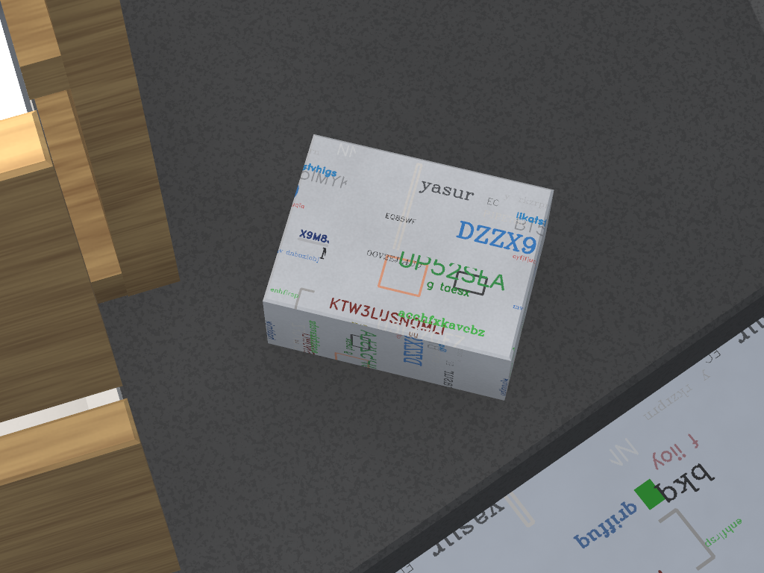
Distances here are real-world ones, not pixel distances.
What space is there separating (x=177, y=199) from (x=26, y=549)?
16.2 centimetres

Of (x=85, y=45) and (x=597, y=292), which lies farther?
(x=597, y=292)

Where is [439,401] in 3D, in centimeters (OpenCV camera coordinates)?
(1.8, 3.6, 63.4)

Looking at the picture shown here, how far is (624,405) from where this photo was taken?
65.3 cm

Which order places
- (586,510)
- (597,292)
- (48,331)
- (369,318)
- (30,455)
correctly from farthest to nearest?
(586,510)
(597,292)
(369,318)
(30,455)
(48,331)

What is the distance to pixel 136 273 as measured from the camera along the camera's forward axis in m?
0.63

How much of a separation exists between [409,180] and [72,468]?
17.5cm

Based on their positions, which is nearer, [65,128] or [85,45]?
[85,45]

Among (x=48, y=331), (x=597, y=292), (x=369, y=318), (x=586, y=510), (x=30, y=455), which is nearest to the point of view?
(x=48, y=331)

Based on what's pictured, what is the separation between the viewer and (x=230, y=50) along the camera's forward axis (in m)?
0.68

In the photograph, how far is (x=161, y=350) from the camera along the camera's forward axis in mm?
640

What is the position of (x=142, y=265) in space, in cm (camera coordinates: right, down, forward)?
(-7.3, -0.6, 63.1)

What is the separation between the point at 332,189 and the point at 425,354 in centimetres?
5.8

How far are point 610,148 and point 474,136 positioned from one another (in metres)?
0.04

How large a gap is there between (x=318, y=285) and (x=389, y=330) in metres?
0.03

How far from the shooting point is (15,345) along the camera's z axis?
433mm

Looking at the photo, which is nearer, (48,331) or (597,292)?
(48,331)

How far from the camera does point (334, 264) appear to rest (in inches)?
24.15

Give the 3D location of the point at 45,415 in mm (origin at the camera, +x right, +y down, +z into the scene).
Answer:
(-100, 38, 610)

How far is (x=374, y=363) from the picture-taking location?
63.3cm

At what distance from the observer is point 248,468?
0.62 meters

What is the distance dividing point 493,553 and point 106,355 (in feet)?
3.62

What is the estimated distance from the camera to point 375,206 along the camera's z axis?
2.037ft
